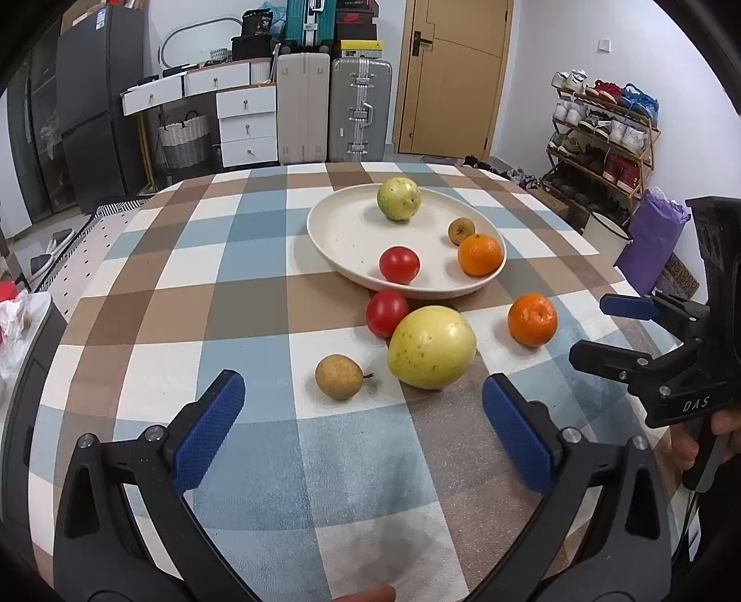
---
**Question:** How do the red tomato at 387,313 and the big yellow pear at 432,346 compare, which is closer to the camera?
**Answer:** The big yellow pear

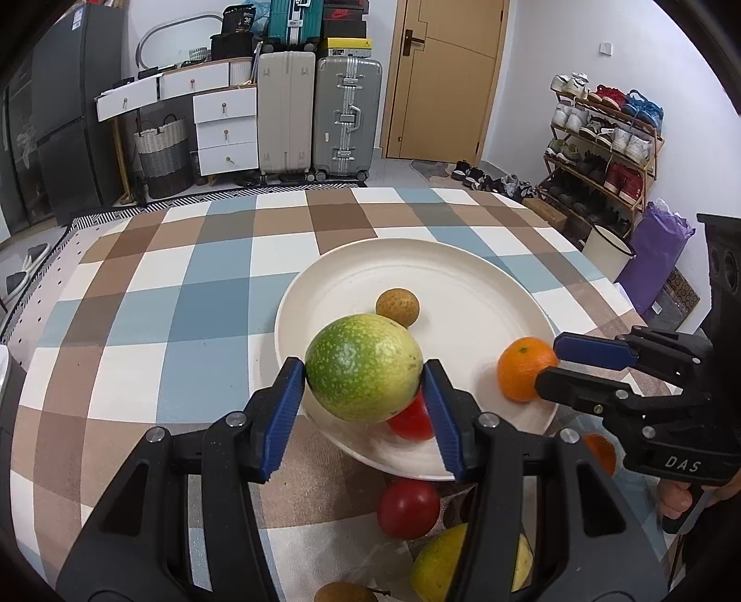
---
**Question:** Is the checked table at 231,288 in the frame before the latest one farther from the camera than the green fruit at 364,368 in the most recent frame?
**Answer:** Yes

